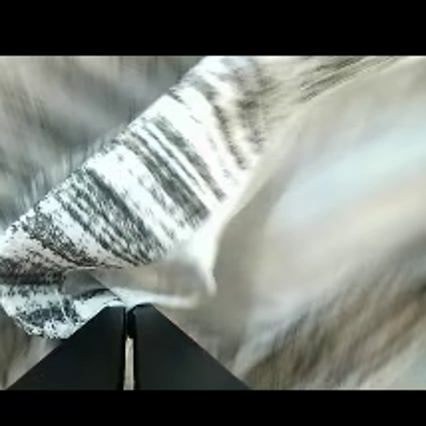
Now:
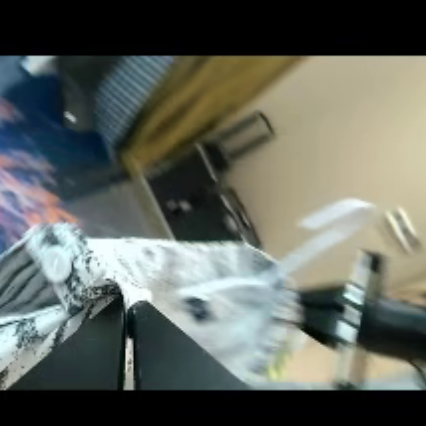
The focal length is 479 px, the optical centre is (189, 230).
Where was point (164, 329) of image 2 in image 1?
on the gripper
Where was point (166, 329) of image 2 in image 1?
on the gripper
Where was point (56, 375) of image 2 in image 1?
on the gripper
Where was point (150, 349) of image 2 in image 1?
on the gripper
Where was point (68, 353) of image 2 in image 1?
on the gripper
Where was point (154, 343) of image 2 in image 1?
on the gripper
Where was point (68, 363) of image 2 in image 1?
on the gripper
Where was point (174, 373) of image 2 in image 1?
on the gripper
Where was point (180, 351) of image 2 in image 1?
on the gripper
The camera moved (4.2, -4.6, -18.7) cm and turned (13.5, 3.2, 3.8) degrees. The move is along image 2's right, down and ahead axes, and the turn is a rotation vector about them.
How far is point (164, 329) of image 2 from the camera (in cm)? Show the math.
Same point in image 1: it moves with the camera, so can't triangulate
Depth ≈ 13.1 cm
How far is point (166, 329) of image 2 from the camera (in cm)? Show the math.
Same point in image 1: it moves with the camera, so can't triangulate
Depth ≈ 13.1 cm
